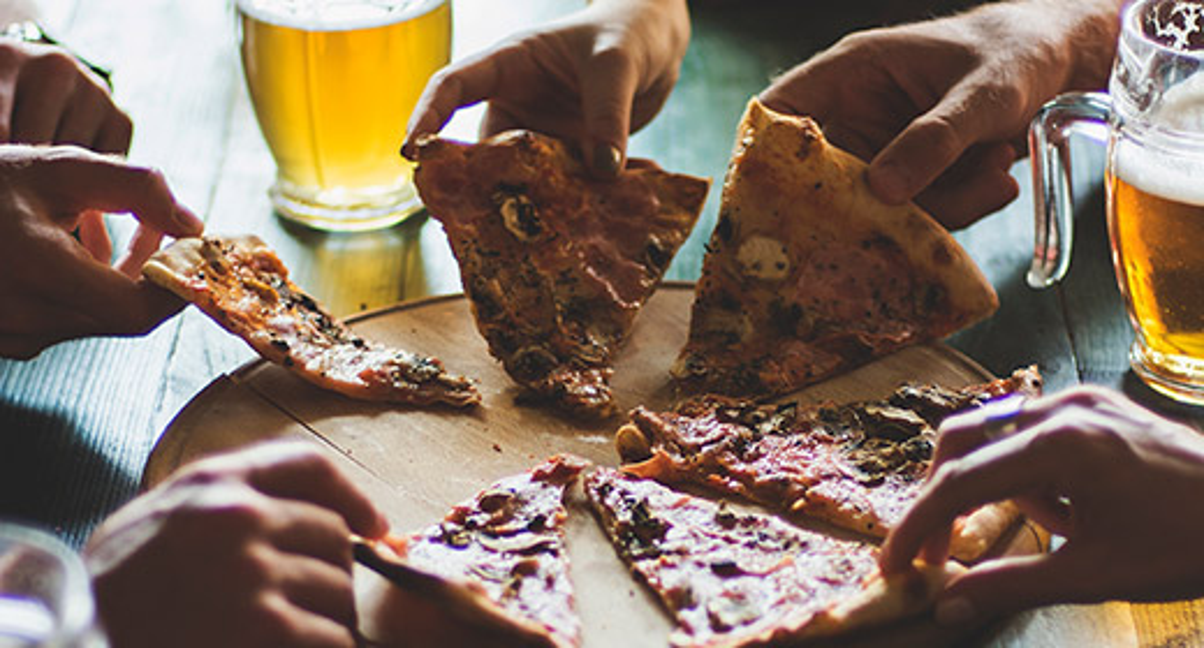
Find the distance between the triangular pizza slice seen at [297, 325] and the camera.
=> 0.848 m
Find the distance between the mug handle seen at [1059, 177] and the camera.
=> 0.873 m
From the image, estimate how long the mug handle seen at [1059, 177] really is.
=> 0.081 m
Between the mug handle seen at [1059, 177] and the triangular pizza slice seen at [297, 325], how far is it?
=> 0.317 m
